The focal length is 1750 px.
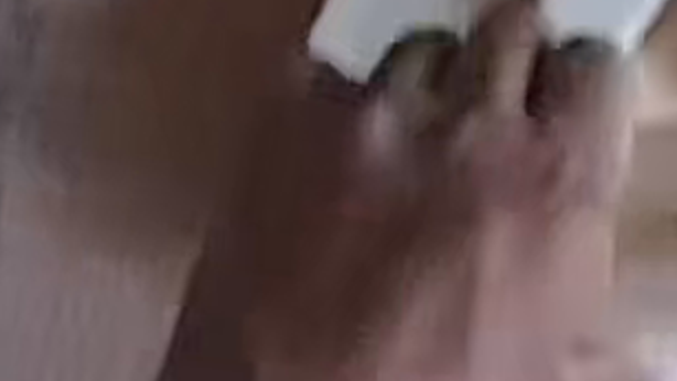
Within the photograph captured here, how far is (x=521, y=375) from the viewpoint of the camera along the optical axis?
0.35 metres

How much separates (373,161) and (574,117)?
4.3 centimetres

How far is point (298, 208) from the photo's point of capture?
35.5 centimetres

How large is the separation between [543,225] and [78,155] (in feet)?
1.31

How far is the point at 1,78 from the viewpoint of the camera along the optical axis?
73.3 cm

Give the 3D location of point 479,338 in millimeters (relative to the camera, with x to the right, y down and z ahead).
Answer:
(28, 29, 342)

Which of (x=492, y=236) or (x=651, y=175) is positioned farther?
(x=651, y=175)

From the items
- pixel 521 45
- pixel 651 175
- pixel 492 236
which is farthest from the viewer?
pixel 651 175

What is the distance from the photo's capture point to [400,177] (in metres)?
0.35

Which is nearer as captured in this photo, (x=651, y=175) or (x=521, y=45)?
(x=521, y=45)

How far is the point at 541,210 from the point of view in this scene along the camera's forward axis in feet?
1.16

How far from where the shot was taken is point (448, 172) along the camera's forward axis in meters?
0.35

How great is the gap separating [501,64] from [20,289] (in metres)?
0.37

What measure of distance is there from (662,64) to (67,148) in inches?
9.61

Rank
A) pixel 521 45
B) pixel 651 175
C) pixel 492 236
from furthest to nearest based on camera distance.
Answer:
pixel 651 175, pixel 521 45, pixel 492 236

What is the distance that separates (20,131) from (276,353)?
1.338 feet

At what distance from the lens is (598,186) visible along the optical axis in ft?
1.18

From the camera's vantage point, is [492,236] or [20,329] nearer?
[492,236]

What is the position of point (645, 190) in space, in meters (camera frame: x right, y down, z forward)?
(0.117, 0.000, 0.663)

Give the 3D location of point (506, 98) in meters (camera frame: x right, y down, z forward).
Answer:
(0.035, -0.019, 0.366)

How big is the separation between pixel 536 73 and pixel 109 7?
15.79 inches

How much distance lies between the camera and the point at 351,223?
35.1 centimetres

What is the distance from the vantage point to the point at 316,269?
0.35 metres
